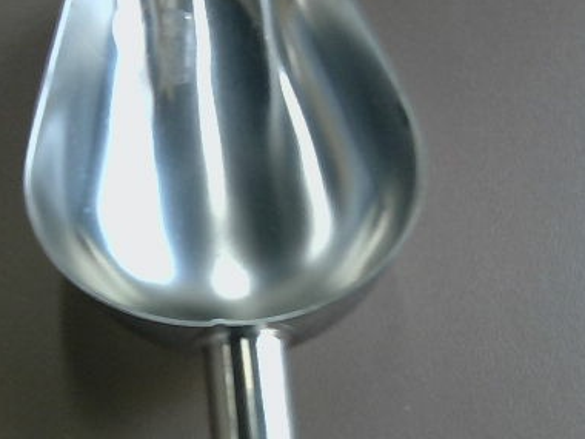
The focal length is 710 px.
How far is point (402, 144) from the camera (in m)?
0.197
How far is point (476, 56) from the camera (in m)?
0.219
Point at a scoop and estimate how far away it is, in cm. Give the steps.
Position in the image: (222, 164)
Edge pixels: (40, 241), (347, 308)
Size in the image = √((347 - 40)² + (308 - 241)²) = 314 px
Actual size ≈ 8.0 cm
Distance from the camera = focal length × actual size / size in the image = 710 × 8.0 / 314 = 18.1 cm
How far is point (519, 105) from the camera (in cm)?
21.3
